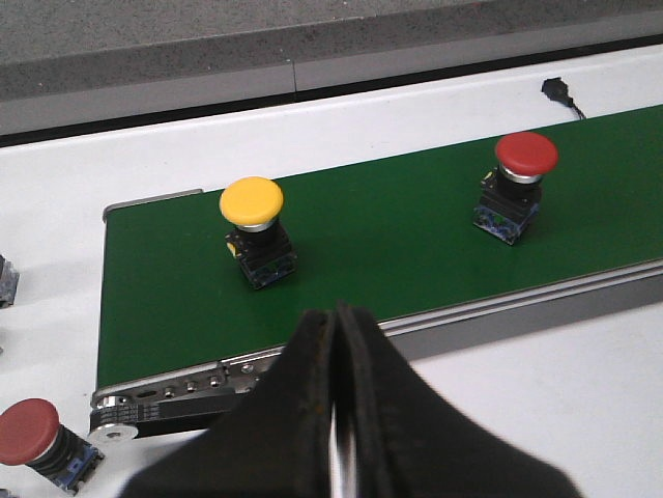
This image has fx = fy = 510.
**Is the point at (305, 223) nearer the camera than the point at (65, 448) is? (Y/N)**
N

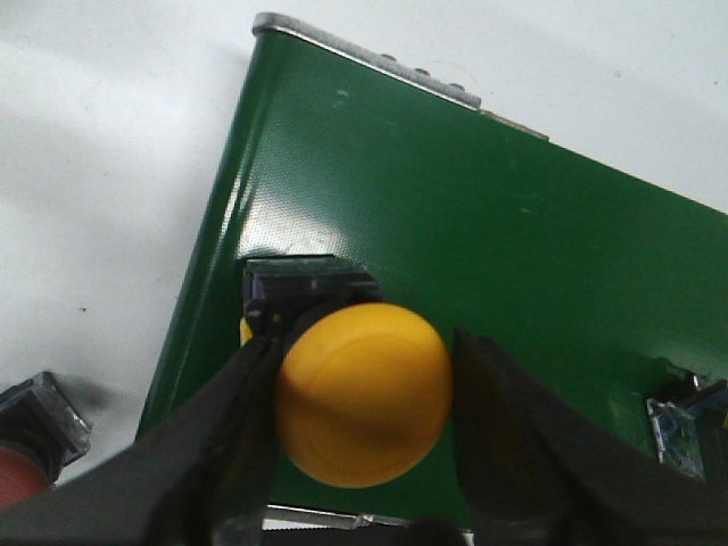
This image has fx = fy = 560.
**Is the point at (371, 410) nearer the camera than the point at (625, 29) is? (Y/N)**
Y

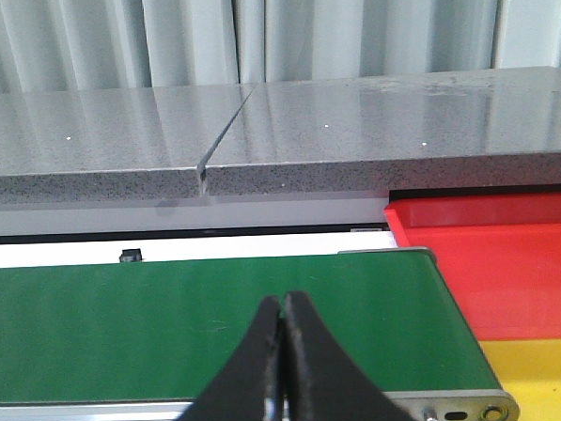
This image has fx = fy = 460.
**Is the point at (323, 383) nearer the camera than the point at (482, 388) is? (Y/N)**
Y

